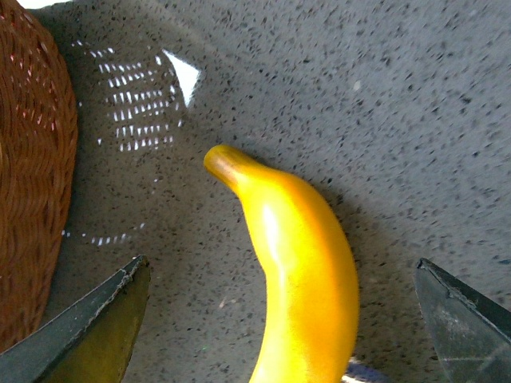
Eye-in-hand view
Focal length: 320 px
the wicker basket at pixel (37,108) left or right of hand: left
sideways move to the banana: right by 8 millimeters
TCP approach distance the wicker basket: 80 millimeters
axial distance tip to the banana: 22 millimeters
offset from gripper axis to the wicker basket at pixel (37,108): left by 116 millimeters, then up by 29 millimeters
